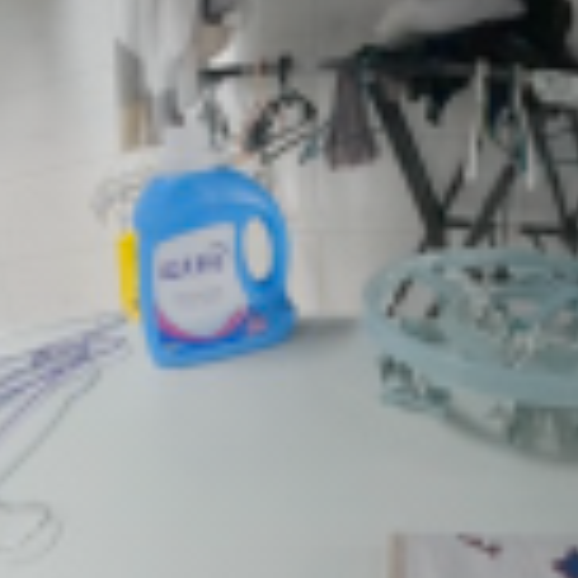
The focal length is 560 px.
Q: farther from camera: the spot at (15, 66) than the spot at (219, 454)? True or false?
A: true
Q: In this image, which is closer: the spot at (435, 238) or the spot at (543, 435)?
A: the spot at (543, 435)
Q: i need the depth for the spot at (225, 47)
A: about 39.0 in
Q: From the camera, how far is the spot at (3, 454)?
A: about 17.1 in
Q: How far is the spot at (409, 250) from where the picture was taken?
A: about 66.9 in
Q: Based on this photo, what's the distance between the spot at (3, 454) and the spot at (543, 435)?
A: about 18.2 in
